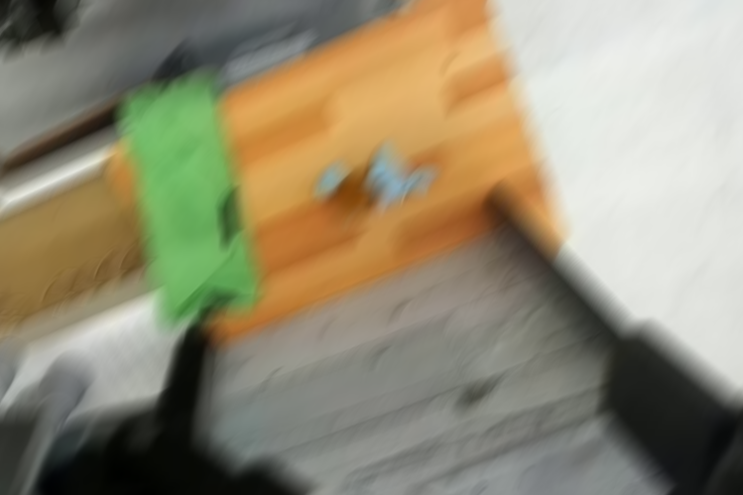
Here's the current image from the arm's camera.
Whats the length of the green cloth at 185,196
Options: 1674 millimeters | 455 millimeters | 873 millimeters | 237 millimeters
237 millimeters
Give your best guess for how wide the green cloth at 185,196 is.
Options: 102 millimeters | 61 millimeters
102 millimeters
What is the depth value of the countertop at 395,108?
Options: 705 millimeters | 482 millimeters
705 millimeters
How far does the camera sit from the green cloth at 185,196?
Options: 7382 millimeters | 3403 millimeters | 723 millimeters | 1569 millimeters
723 millimeters
